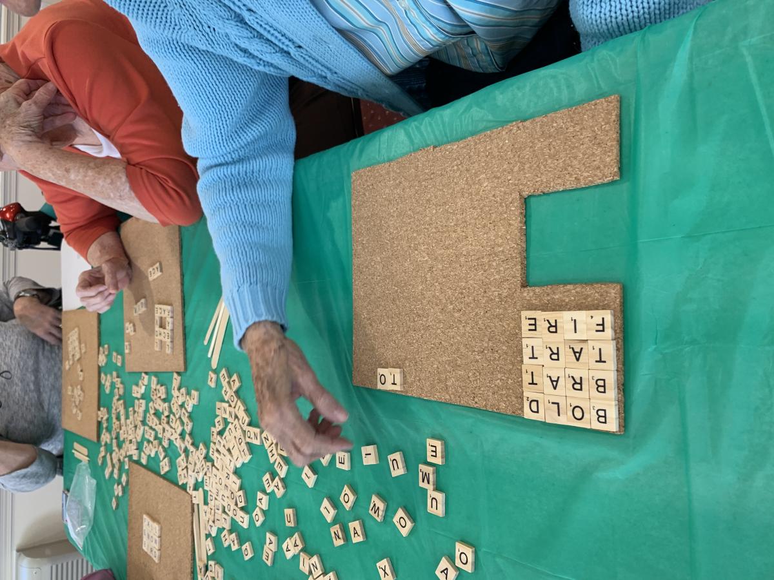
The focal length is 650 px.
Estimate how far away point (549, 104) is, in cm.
60.3
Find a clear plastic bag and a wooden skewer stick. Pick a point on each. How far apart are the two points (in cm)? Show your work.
Clear plastic bag: at (80, 504), depth ~ 147.7 cm
Wooden skewer stick: at (220, 337), depth ~ 101.2 cm
Difference across the image ~ 60.3 cm
Depth difference = 147.7 - 101.2 = 46.5 cm
Distance = sqrt(difference across the image**2 + depth difference**2) = sqrt(60.3**2 + 46.5**2) = 76.1 cm
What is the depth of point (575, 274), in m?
0.58
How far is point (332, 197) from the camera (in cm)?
82.8
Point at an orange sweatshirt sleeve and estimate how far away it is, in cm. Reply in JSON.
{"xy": [126, 113], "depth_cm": 93.1}
